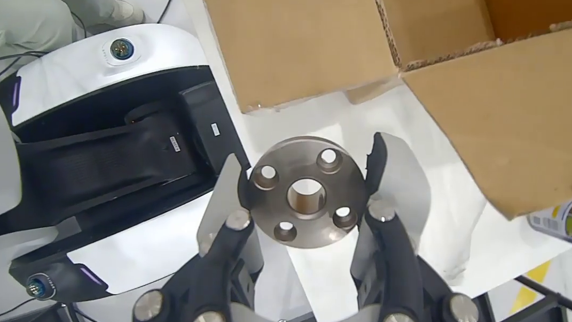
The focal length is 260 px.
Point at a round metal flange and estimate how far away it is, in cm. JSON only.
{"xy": [305, 189], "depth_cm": 12.0}
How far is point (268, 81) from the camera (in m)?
0.160
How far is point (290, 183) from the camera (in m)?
0.116
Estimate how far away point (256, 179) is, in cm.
11.6
